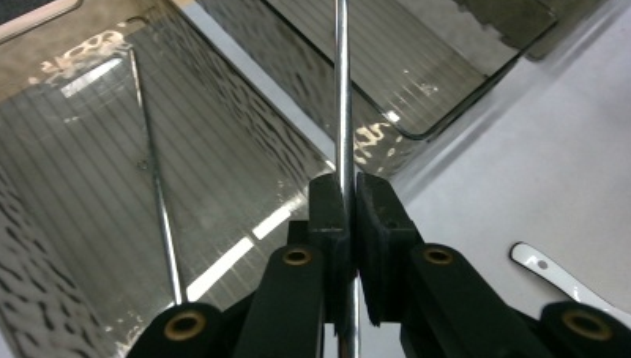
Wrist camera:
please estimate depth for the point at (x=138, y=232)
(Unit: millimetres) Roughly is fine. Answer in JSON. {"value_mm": 230}
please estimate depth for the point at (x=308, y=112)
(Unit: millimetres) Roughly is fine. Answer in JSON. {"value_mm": 266}
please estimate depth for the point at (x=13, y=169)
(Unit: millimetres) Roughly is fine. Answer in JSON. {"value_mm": 240}
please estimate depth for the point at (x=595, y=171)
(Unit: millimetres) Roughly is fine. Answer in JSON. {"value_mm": 276}
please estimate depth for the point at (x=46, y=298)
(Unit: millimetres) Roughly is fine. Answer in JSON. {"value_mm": 178}
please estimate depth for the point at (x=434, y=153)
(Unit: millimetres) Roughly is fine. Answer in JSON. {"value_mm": 270}
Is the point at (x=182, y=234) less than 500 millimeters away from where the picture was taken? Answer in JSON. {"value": true}
